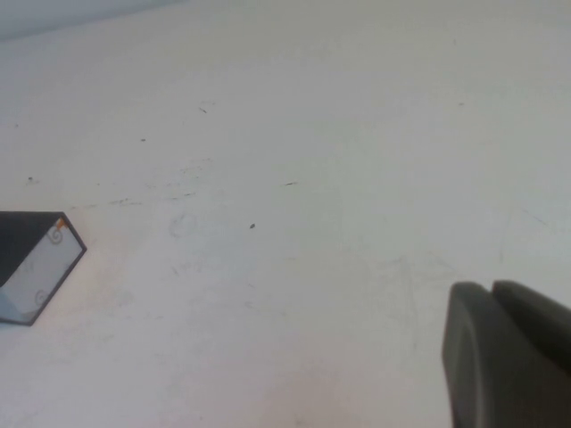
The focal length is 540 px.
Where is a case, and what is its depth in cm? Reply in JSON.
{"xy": [36, 268], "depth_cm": 34.4}
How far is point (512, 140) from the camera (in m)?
0.375
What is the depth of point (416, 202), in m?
0.349
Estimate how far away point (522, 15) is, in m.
0.504
